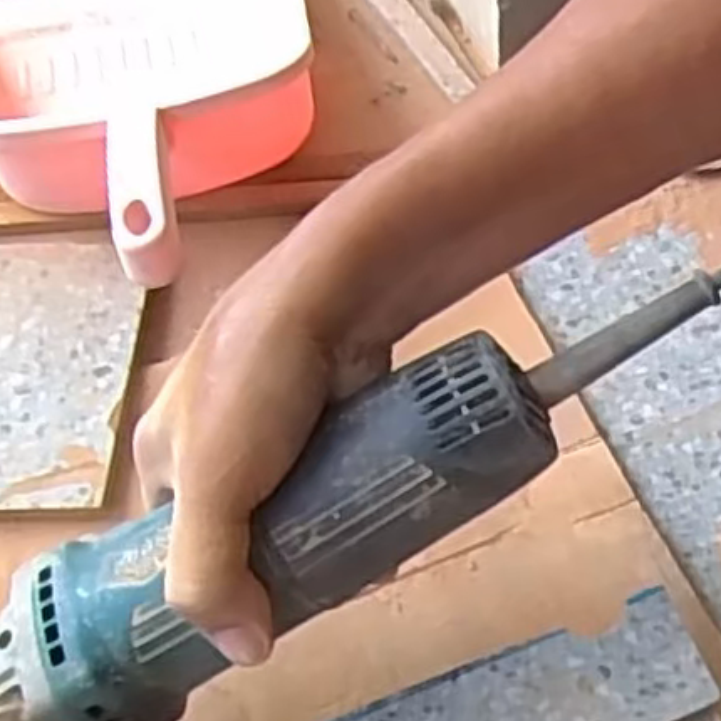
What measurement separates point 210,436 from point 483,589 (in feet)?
0.599

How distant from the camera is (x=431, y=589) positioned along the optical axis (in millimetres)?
494

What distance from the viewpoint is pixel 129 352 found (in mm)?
567

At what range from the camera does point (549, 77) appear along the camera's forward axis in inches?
14.18

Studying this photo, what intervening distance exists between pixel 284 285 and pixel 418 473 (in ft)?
0.252

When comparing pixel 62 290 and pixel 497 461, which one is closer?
pixel 497 461

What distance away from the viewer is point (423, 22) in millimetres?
681

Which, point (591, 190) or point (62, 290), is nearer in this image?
point (591, 190)

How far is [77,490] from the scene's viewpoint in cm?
52.7

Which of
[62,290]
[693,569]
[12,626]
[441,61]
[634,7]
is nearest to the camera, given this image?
[634,7]

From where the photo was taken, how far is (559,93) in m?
0.358

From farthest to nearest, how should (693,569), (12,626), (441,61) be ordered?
1. (441,61)
2. (693,569)
3. (12,626)

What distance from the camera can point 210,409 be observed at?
1.195 ft

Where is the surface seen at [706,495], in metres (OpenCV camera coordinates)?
(0.165, 0.064, 0.516)

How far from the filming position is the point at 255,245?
622 millimetres

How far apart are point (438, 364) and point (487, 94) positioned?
94 mm

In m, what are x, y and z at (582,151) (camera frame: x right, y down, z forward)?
(0.075, -0.071, 0.362)

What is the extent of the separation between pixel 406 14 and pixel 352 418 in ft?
1.278

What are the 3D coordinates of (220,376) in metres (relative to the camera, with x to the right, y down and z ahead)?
(-0.046, 0.005, 0.366)

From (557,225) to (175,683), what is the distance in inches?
8.28

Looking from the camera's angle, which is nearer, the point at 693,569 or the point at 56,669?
the point at 56,669

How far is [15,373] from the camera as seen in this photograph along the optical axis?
22.34 inches
